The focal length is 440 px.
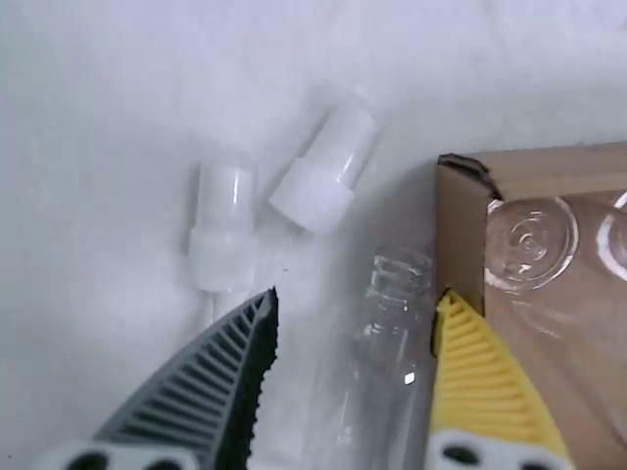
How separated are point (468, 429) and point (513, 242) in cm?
9.1

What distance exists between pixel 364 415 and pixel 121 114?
139 mm

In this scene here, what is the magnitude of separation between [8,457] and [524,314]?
209 mm

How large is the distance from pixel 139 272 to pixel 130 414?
0.079 metres

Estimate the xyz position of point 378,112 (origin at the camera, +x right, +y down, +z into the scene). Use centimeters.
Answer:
(2.1, -4.0, 14.4)

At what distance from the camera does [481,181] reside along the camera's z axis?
10.9 centimetres

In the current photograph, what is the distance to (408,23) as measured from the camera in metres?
0.138

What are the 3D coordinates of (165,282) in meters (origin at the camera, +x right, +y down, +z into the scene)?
(-0.053, 0.017, 0.158)

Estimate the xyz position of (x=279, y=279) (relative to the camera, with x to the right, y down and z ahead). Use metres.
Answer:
(-0.013, 0.016, 0.158)

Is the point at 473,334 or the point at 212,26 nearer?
the point at 473,334

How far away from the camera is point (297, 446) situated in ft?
0.578

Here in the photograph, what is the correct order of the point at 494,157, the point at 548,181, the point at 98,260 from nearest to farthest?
the point at 548,181 < the point at 494,157 < the point at 98,260

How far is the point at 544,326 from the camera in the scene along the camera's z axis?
0.535 ft

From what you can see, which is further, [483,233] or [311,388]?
[311,388]

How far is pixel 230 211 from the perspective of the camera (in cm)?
14.3

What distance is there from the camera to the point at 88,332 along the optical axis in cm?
16.2

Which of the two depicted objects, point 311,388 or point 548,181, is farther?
point 311,388

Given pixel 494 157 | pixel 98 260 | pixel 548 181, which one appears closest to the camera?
pixel 548 181

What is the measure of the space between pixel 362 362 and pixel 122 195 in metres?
0.104

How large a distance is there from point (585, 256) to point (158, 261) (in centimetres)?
15.0

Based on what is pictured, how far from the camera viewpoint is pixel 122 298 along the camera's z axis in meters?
0.159

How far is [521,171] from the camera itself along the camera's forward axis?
0.106 meters

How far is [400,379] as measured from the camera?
0.546ft
